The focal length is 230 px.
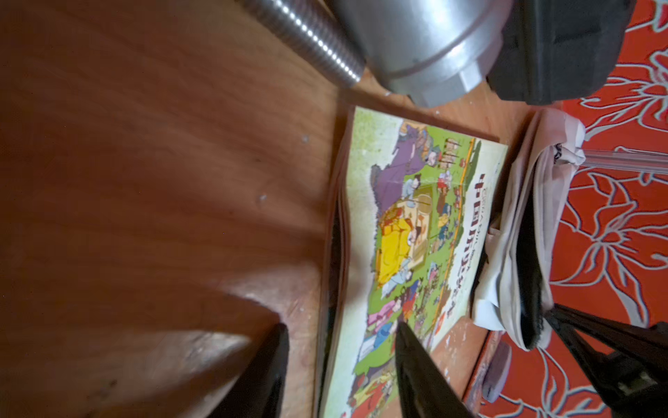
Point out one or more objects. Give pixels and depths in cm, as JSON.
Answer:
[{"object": "grey metal valve fitting", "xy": [434, 46], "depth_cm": 6.7}, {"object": "cover", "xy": [415, 216], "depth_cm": 13.6}]

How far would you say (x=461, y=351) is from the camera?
1.095 ft

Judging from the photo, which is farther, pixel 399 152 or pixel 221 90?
pixel 399 152

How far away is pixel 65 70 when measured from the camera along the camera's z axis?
0.044 meters

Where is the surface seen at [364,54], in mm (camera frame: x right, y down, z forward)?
(9, -45, 76)

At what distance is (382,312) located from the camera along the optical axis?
0.429 feet

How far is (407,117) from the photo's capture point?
0.122 meters

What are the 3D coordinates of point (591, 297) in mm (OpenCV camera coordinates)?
(675, 239, 622)

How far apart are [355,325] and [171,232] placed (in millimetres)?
89

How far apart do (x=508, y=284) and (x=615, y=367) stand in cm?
9.9

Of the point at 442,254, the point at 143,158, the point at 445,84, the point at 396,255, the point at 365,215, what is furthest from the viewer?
the point at 442,254

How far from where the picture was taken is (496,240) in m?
0.268

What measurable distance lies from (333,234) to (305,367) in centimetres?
6.1

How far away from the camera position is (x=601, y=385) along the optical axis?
0.217 metres

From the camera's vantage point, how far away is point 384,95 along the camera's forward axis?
0.348ft

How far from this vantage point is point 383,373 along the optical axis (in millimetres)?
153

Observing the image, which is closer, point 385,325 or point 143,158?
point 143,158
